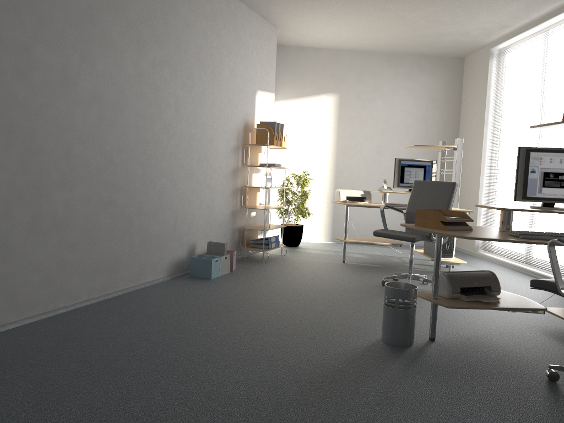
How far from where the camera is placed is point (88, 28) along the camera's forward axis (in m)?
3.52

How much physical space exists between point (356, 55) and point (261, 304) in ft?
16.2

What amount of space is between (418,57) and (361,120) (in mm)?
1320

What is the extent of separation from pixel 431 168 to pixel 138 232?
367 cm

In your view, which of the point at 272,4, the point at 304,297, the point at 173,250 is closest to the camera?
the point at 304,297

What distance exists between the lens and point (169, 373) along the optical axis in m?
2.51

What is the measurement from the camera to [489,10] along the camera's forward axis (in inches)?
217

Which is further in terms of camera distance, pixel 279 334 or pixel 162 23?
pixel 162 23

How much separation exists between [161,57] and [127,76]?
1.69ft

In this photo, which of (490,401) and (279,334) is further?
(279,334)

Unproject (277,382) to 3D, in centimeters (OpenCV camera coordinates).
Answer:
(-2, 86, 246)

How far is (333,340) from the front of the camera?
3.13m

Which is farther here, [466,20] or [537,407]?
[466,20]

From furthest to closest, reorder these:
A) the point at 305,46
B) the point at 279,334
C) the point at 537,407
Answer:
the point at 305,46, the point at 279,334, the point at 537,407

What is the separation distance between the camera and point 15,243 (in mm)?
3087

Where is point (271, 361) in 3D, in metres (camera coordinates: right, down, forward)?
(-0.06, 0.84, 2.73)

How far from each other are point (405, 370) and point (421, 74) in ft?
19.6

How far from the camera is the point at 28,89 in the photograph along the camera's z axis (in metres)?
3.10

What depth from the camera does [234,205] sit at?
229 inches

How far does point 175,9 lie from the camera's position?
4.47m

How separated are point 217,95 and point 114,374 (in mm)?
3481

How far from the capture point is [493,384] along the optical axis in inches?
101

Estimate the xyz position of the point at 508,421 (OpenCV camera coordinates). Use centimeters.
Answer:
(100, 93, 217)
